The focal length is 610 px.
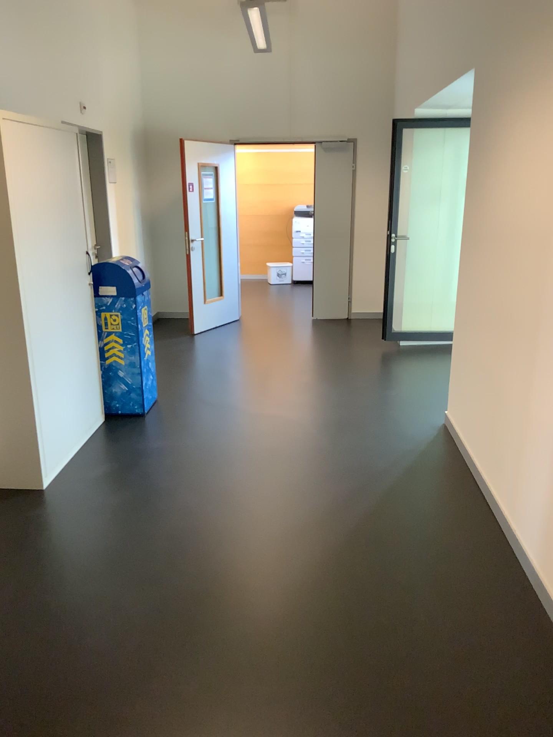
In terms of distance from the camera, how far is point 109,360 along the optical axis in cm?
418

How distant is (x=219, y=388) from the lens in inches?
193

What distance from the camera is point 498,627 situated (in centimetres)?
223

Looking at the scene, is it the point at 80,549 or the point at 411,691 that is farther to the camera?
the point at 80,549

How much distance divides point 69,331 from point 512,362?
8.09ft

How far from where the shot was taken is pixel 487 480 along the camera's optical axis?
3.03 meters

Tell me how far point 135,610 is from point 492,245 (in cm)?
234

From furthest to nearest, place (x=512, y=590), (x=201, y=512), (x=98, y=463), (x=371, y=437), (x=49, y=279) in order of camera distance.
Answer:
(x=371, y=437) > (x=98, y=463) > (x=49, y=279) > (x=201, y=512) > (x=512, y=590)

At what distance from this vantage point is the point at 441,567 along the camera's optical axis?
2.58 metres

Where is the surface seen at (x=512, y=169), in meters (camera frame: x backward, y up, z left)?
(-2.74, 0.88, -1.05)

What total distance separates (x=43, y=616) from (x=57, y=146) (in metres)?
2.43

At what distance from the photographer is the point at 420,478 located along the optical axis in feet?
11.0

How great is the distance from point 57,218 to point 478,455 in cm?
262

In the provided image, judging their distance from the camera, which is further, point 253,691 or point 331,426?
point 331,426

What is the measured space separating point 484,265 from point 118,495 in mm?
2261

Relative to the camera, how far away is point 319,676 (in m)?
2.01

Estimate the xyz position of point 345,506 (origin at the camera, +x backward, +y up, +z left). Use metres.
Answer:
(-3.06, -0.70, -0.34)

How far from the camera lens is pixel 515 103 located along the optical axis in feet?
8.86

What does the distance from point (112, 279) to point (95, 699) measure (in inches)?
108

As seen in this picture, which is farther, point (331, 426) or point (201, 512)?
point (331, 426)

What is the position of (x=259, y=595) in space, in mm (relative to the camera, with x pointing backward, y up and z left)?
(-2408, -904, 73)

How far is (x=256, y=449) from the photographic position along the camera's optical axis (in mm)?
3748

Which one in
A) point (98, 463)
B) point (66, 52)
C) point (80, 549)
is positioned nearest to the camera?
point (80, 549)
